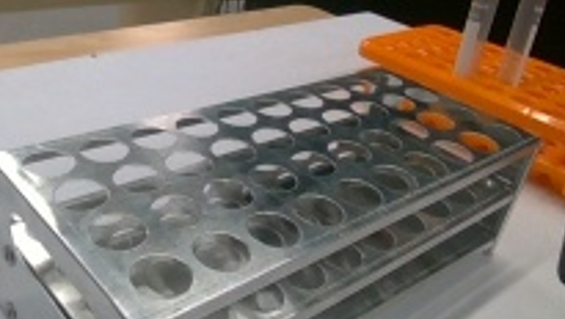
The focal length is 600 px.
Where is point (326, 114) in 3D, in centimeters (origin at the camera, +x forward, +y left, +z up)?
(29.8, -2.1, 2.2)

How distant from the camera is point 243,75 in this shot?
0.52m

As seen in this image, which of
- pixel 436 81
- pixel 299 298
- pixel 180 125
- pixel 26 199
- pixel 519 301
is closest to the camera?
pixel 26 199

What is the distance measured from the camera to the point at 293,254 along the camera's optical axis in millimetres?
200

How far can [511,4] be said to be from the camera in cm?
130.4

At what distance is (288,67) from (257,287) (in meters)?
0.39

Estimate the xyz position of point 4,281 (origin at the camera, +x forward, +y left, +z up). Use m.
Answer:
(0.232, 0.114, -0.050)

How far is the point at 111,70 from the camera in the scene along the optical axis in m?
0.48

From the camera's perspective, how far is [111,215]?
19.4cm

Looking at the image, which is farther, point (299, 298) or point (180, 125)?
point (180, 125)

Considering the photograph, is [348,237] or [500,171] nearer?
[348,237]

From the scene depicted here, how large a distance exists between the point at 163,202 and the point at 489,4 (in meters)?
0.32

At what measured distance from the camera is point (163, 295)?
0.17 m

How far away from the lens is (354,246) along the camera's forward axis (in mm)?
228

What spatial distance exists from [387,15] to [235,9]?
0.69m

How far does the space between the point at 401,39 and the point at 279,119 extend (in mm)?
275

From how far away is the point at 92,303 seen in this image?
0.17 meters
